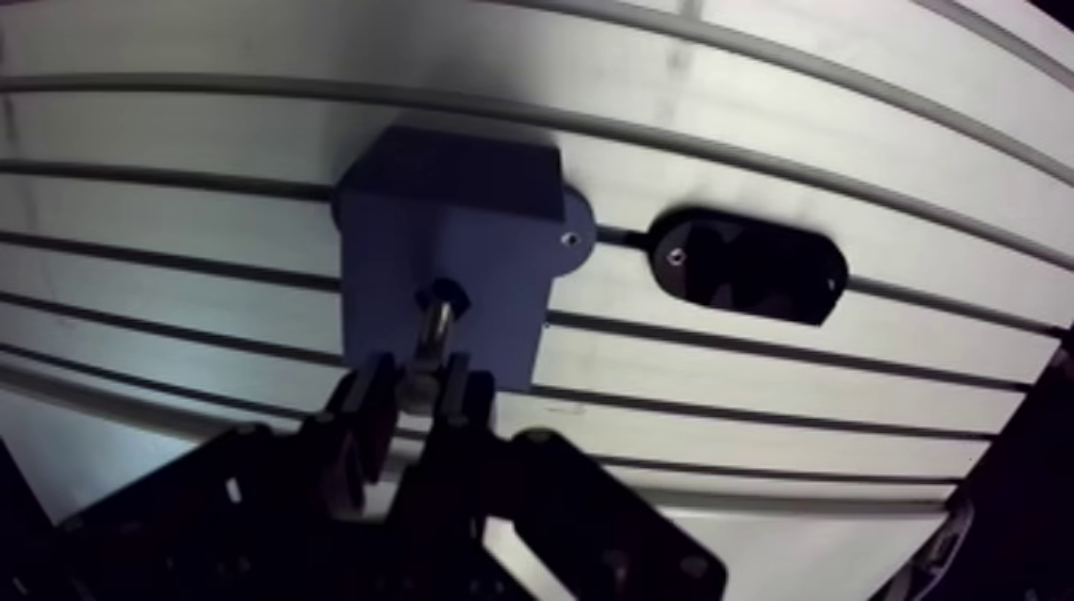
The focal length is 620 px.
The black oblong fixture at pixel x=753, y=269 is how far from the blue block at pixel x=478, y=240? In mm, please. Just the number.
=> 136
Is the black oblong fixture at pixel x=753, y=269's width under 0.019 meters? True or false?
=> False
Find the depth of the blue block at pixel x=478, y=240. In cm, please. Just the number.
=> 20.2
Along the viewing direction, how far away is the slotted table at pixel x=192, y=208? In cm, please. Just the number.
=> 27.1
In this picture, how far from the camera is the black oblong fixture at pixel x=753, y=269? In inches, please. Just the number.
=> 10.5
